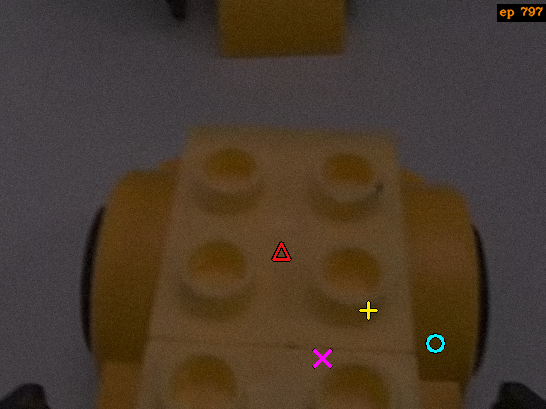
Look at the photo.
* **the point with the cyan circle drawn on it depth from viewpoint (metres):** 0.095
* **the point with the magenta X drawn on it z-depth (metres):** 0.079
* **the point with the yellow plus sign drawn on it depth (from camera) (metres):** 0.082
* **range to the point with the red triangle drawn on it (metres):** 0.089
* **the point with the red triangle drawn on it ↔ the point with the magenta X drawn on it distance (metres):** 0.015
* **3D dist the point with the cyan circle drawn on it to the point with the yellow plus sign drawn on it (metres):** 0.018
